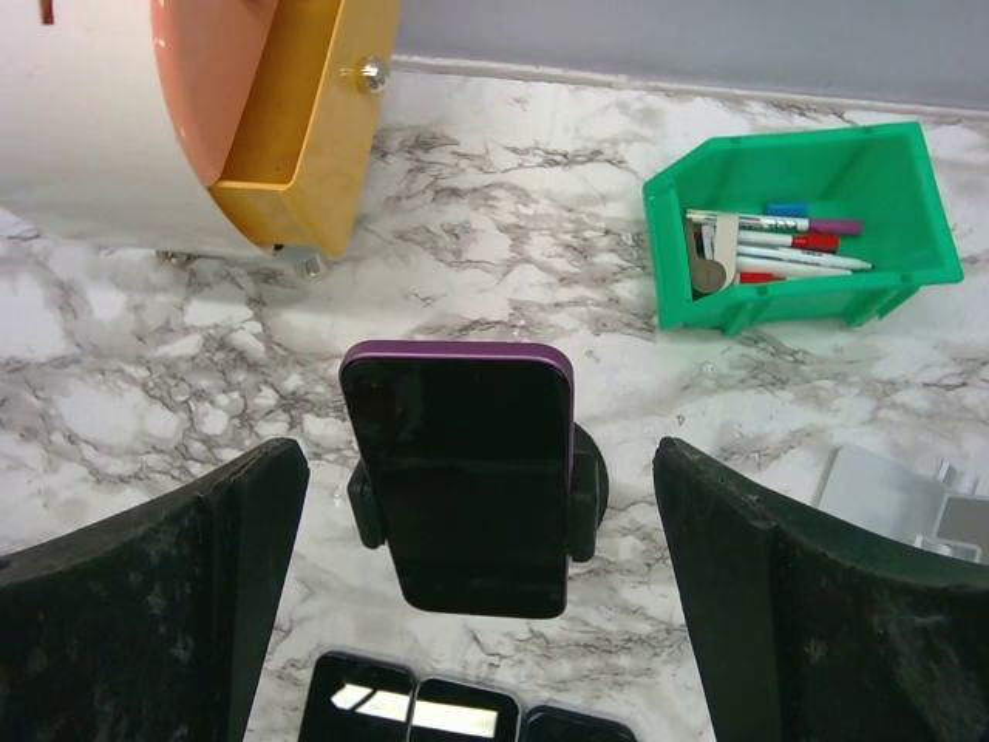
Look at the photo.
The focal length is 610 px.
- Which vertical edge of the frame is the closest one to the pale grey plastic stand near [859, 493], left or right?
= right
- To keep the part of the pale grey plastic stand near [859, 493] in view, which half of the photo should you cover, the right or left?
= left
